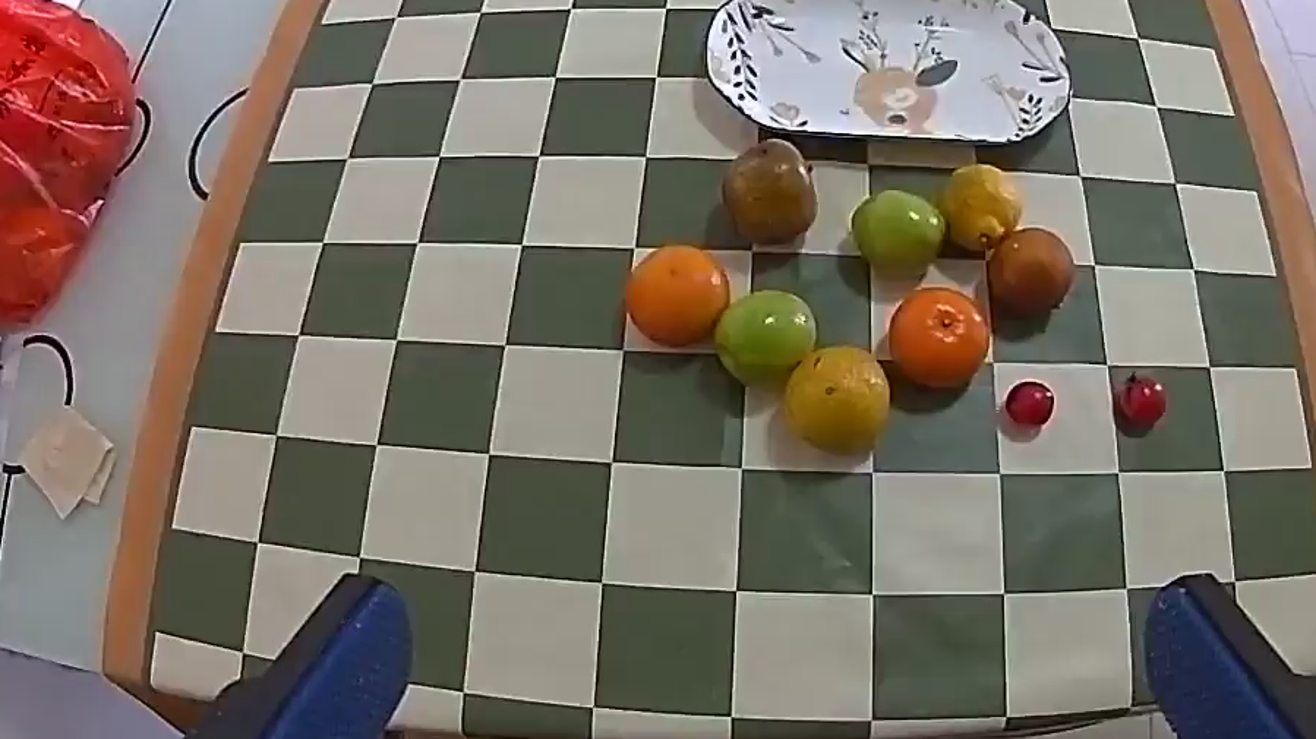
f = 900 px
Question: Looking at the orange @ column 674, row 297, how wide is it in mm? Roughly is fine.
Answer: Best guess: 62 mm.

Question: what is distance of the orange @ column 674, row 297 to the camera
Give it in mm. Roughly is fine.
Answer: The orange @ column 674, row 297 sits about 547 mm away.

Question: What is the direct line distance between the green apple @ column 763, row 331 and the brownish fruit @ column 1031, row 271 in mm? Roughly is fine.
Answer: I'd say 174 mm.

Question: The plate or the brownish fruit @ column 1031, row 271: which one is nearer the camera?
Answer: The brownish fruit is closer.

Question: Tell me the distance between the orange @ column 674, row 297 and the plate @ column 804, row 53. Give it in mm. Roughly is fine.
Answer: Estimated: 243 mm.

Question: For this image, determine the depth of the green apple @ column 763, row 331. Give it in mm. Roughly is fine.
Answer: About 529 mm.

